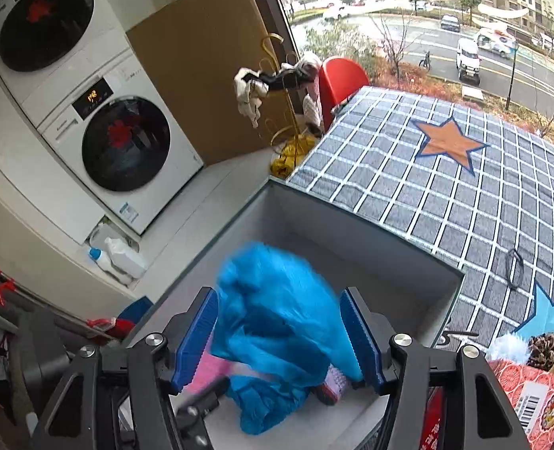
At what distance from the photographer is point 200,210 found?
1.228m

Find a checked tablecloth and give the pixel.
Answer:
[455, 178]

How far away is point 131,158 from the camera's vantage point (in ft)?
3.408

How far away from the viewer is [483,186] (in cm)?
26.1

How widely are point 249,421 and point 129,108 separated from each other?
124.9cm

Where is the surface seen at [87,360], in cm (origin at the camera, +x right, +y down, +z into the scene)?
(-6.2, 4.4, 5.3)

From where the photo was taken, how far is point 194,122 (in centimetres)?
116.8

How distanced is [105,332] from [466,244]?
1131 mm

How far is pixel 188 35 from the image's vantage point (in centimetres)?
78.5

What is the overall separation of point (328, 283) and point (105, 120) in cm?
116.9

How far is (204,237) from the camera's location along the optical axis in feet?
3.666

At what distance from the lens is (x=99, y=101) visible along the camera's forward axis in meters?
0.787

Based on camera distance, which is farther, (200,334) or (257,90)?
(257,90)

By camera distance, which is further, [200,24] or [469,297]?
[200,24]

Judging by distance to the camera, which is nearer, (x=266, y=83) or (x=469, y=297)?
(x=469, y=297)

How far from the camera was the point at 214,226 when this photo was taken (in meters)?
1.137

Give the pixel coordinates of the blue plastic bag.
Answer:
(280,322)

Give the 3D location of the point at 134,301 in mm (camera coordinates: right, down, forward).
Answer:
(-653, 349, 952)

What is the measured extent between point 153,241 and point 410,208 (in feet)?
4.152
